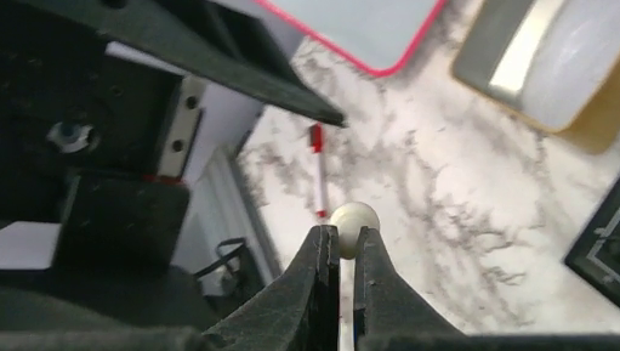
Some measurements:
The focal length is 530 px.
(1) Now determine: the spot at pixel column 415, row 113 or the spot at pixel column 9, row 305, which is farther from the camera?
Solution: Farther: the spot at pixel column 415, row 113
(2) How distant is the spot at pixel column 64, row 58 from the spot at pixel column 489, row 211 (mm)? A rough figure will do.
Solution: Just about 297 mm.
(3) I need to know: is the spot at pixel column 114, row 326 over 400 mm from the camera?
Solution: no
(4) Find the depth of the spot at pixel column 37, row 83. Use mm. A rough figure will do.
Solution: 192 mm.
